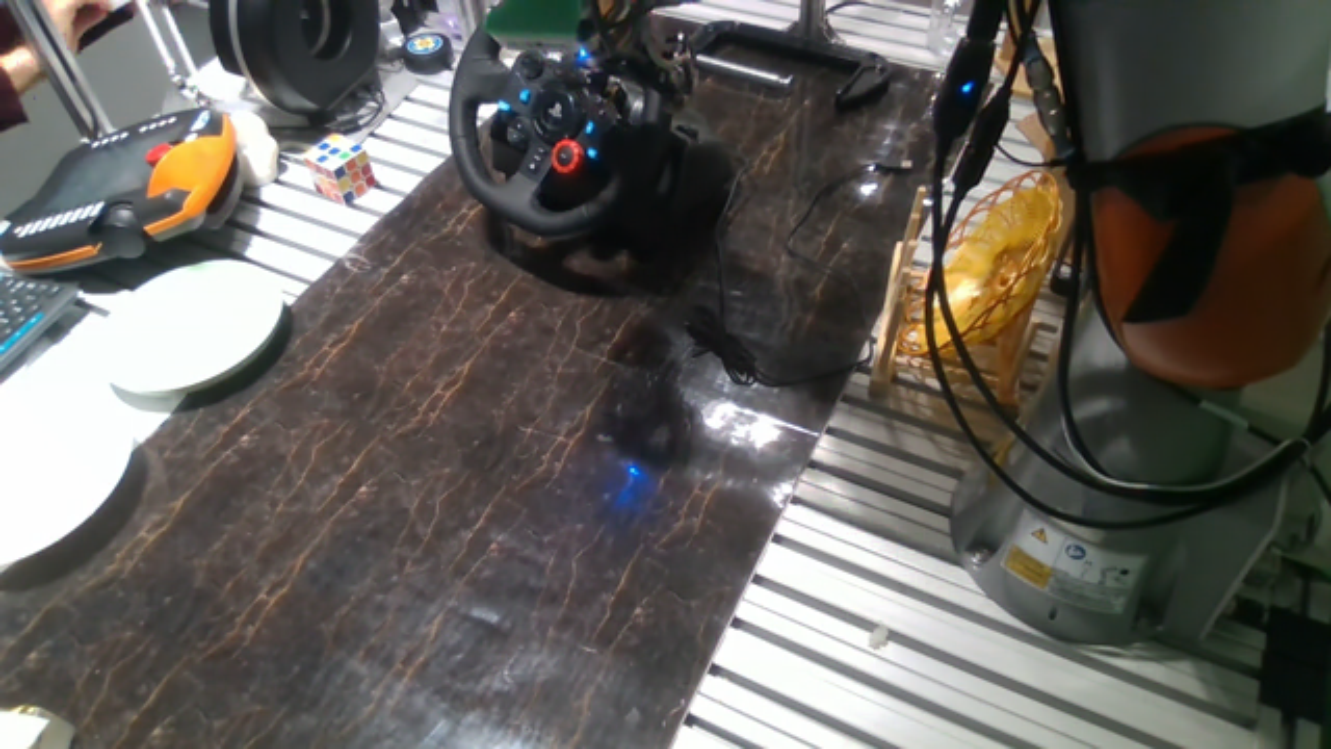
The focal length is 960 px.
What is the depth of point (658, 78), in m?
0.876
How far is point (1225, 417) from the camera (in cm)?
50.2
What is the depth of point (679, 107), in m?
0.923
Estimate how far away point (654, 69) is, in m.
0.881
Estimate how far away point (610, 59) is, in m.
0.812
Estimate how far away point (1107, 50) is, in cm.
46.6
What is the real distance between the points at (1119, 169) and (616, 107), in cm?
57.0
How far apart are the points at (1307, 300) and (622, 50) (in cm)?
54.6
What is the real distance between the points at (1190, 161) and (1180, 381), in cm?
11.6
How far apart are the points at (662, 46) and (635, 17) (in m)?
0.043
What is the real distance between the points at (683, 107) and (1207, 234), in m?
0.557
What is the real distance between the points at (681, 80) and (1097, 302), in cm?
46.3
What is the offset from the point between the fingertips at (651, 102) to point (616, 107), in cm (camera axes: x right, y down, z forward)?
-3.5, 0.4, 0.1
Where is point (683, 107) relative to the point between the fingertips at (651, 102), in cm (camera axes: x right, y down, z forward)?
3.1, 1.1, -2.5
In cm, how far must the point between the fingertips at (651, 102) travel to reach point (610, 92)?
4.4
